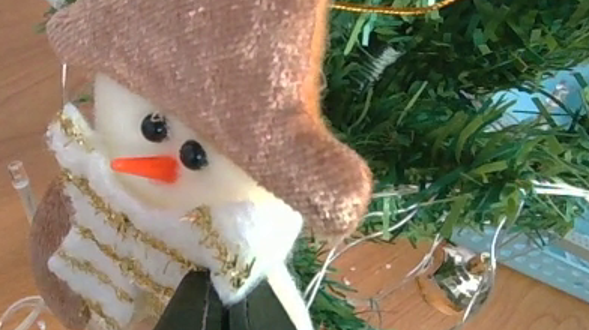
A grasp on the small metallic bell requires a jaw opening of about 34 mm.
Measured point to point, the small metallic bell at (459, 278) and the snowman at (191, 143) are 273 mm apart.
Comparing how far the snowman and the light blue basket are from the camera, the nearer is the snowman.
